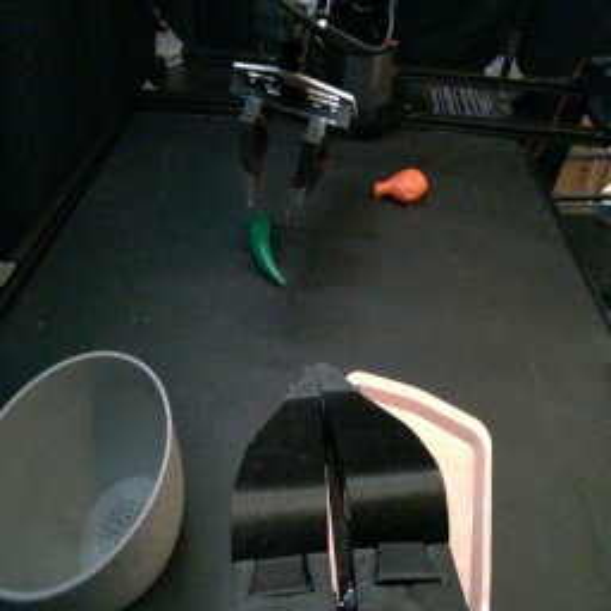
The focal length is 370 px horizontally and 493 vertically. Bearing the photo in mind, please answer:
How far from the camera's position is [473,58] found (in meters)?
0.86

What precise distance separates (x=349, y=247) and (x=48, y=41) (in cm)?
51.8

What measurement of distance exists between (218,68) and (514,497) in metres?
0.87

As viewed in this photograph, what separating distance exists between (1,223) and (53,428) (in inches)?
13.15

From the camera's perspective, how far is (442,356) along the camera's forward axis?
43.1cm

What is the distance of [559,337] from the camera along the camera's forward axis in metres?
0.45

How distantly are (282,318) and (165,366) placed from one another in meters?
0.14

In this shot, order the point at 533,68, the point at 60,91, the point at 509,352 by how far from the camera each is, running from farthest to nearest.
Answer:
the point at 533,68 > the point at 60,91 > the point at 509,352

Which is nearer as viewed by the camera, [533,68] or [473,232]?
[473,232]

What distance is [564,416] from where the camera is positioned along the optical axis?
38.9 cm

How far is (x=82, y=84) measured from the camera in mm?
644

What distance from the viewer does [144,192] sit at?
24.22 inches

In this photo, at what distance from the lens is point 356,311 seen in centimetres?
46.9

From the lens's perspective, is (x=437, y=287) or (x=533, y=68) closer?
(x=437, y=287)

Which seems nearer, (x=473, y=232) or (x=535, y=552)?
(x=535, y=552)

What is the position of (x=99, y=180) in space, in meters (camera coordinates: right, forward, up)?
(-0.354, 0.636, 0.161)

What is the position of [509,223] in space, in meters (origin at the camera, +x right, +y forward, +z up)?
(0.313, 0.569, 0.094)

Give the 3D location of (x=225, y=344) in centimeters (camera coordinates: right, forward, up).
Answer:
(-9.4, 43.9, -3.5)

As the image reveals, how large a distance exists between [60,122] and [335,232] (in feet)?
1.53

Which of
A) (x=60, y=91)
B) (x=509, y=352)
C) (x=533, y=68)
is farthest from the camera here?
(x=533, y=68)

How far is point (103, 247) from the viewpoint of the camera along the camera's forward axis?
538mm

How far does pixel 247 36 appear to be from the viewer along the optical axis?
0.90 meters

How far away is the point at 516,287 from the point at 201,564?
17.64 inches
